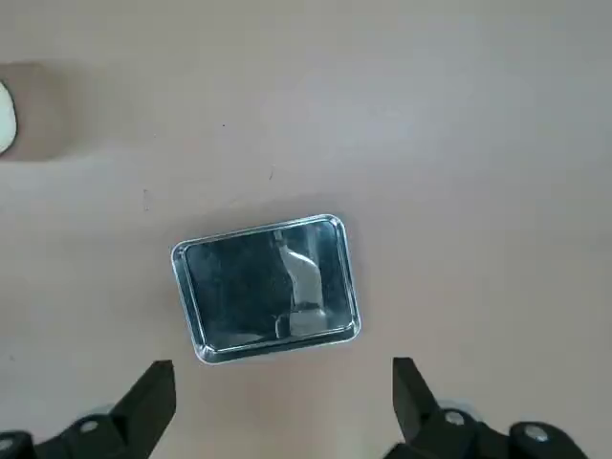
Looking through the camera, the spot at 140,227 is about 22.4 in away.
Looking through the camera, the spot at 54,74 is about 20.9 in away.
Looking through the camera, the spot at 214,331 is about 23.3 in away.
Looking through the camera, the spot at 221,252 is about 22.4 in away.
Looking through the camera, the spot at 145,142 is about 21.5 in away.
